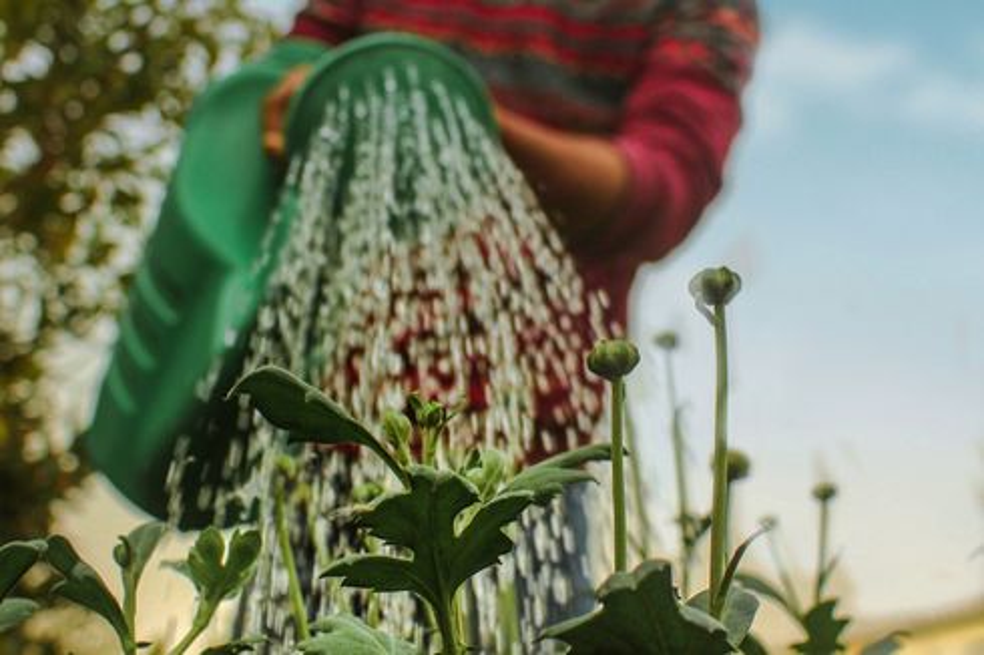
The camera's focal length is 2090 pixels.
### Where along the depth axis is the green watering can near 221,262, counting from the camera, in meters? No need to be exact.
About 1.60 m.

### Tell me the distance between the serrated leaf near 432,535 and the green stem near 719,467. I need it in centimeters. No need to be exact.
About 10 cm.

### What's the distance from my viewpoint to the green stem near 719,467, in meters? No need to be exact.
About 0.70 m.

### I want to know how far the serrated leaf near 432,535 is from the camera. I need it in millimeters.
About 689 mm.

